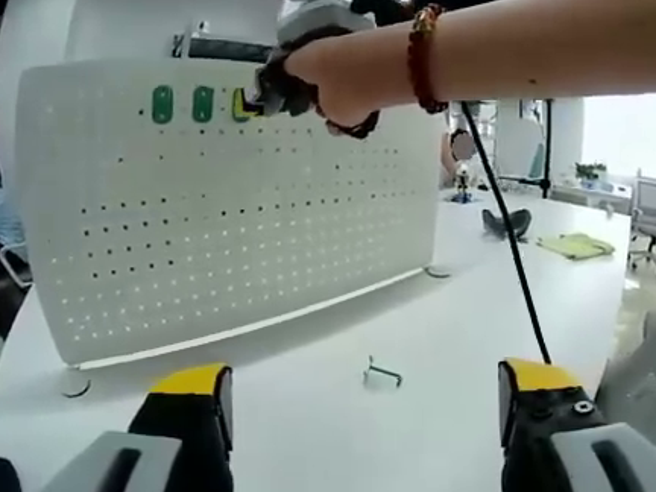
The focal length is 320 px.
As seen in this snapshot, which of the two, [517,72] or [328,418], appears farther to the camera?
[328,418]

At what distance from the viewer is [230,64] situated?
0.34 m

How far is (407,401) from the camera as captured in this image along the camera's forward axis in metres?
0.32

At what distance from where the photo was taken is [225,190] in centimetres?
38.8

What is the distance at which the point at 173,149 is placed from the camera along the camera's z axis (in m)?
0.33

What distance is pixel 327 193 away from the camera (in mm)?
479

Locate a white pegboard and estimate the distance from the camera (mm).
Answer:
(225,210), 394 mm

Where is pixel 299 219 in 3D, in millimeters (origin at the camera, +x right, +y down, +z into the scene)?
(-41, -38, 464)

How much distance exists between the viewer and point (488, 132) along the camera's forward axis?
14.190ft

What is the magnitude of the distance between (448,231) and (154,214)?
883mm

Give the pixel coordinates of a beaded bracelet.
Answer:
[425,56]

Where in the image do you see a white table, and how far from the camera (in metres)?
(324,453), 0.256 metres

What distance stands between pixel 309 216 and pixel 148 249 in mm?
234

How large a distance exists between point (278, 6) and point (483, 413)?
3419mm

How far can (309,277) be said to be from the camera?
50.1 cm

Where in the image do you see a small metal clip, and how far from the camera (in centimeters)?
(374, 368), 34.9 centimeters

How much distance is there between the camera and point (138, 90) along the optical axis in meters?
0.29

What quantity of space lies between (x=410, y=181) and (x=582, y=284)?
1.502 ft

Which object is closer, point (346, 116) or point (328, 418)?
point (346, 116)

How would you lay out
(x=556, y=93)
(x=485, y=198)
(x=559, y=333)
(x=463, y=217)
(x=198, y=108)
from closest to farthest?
(x=556, y=93) < (x=198, y=108) < (x=559, y=333) < (x=463, y=217) < (x=485, y=198)

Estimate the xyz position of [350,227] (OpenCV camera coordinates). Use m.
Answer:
(0.036, -0.031, 0.524)
